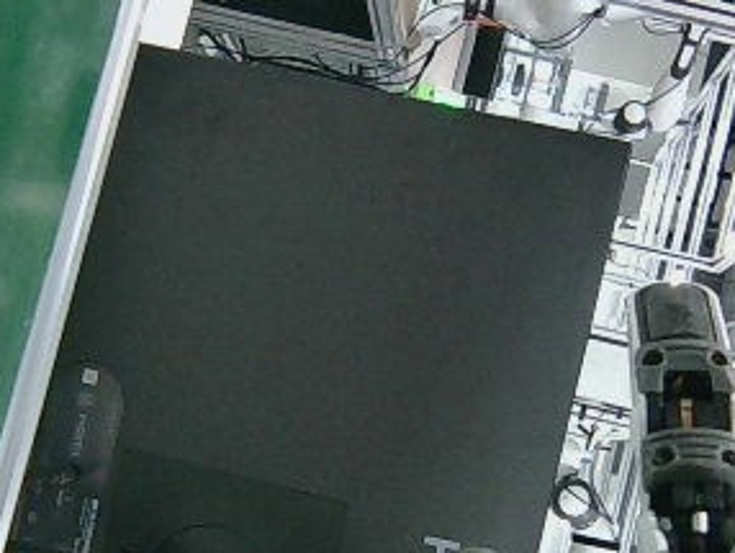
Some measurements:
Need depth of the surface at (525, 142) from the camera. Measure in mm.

Looks like 602 millimeters.

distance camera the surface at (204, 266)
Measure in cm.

Estimated at 62.0 centimeters.

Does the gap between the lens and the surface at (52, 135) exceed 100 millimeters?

yes

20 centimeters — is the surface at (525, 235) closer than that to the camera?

no

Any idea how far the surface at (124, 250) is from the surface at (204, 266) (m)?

It comes to 0.043 meters.

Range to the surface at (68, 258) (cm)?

Close to 23.9 centimeters.

